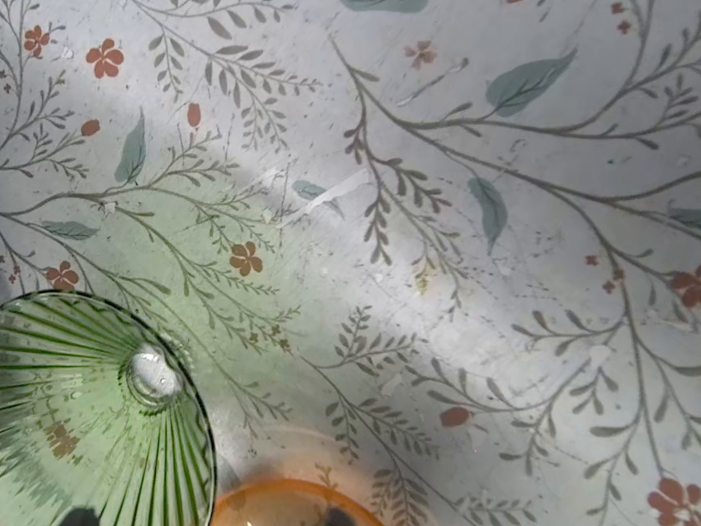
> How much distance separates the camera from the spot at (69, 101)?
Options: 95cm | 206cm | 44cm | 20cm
20cm
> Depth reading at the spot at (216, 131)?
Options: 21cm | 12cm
21cm
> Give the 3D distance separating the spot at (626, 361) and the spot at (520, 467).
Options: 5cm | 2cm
5cm
